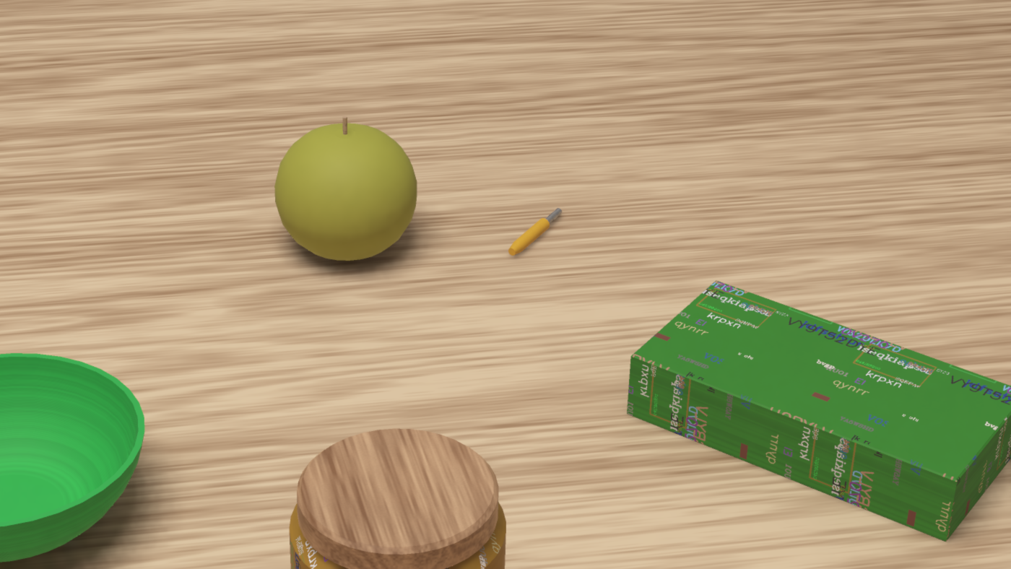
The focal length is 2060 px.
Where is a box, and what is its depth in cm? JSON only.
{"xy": [826, 407], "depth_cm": 98.7}
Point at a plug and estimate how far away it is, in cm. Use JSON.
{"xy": [533, 233], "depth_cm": 117.7}
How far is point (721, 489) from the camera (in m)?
0.990
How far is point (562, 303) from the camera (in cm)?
112.7
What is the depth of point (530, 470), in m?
1.000
